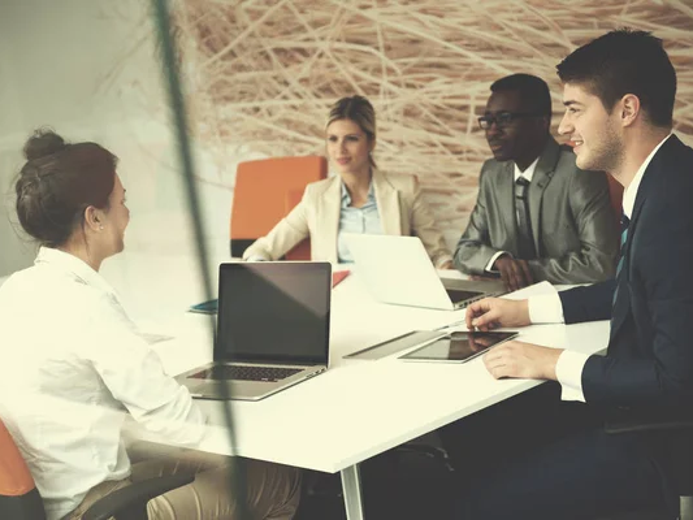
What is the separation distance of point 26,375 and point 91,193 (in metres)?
0.19

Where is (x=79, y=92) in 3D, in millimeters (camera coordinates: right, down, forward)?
(-121, -76, 408)

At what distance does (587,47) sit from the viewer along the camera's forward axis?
191cm

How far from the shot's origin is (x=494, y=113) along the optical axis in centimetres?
314

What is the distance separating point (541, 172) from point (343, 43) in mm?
2160

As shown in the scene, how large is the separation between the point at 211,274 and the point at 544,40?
4100 mm

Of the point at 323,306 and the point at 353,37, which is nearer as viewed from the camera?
the point at 323,306

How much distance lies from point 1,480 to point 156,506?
8.4 inches

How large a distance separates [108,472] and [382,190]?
8.74 ft

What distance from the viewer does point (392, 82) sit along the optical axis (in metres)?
4.72

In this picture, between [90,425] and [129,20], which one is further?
[90,425]

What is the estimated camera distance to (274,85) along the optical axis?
16.6 feet

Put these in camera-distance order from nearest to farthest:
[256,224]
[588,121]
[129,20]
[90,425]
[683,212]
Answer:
[129,20] → [90,425] → [683,212] → [588,121] → [256,224]

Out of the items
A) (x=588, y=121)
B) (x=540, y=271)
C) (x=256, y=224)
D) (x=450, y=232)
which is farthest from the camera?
(x=450, y=232)

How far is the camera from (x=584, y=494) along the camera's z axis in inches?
66.0

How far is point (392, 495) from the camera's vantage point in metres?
2.71

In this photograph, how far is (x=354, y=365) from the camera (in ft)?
6.47

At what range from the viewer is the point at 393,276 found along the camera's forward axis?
2518 millimetres

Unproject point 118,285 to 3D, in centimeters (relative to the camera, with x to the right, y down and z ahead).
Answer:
(-11, 1, 45)

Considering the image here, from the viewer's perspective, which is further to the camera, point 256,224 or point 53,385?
point 256,224

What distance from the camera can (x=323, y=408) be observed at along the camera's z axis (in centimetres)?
167

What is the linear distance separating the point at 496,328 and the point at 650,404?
653 mm

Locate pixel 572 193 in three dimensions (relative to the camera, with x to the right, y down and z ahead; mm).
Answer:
(737, -218, 2900)
